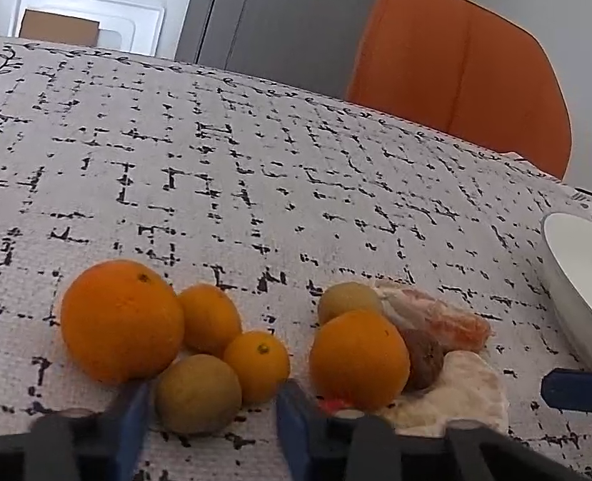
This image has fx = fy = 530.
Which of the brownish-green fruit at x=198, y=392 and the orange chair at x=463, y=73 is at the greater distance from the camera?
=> The orange chair
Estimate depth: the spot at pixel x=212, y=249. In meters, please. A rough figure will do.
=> 0.23 meters
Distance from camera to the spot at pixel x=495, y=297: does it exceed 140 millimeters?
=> Yes
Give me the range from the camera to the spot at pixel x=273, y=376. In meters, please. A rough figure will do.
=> 0.17 meters
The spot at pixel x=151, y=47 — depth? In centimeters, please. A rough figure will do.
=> 152 centimeters
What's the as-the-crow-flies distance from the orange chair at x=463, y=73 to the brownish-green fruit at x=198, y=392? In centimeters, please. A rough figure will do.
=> 82 centimeters
